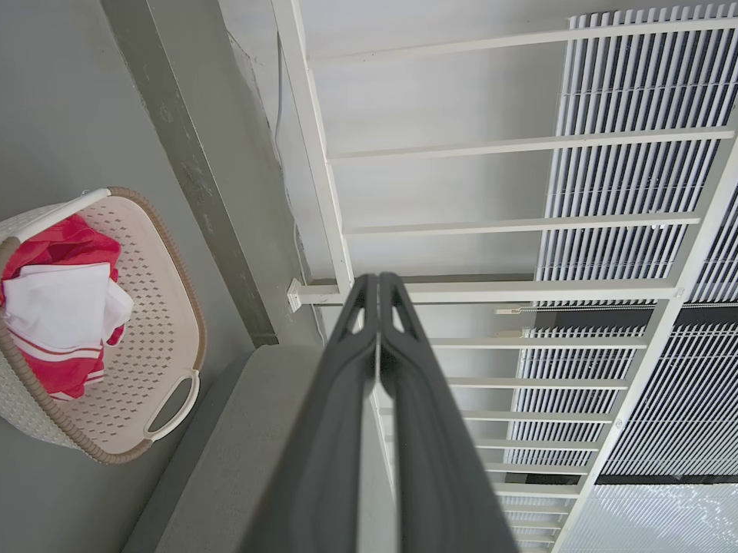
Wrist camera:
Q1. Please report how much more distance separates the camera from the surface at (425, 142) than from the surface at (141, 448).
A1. Approximately 55.6 centimeters

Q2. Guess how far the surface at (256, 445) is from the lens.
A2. Approximately 57.7 centimeters

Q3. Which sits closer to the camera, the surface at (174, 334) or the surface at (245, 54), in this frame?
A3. The surface at (174, 334)

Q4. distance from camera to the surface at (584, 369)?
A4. Approximately 108.1 centimeters

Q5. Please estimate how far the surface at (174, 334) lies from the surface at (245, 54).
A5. Approximately 65.4 centimeters

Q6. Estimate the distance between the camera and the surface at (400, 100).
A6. Approximately 90.3 centimeters

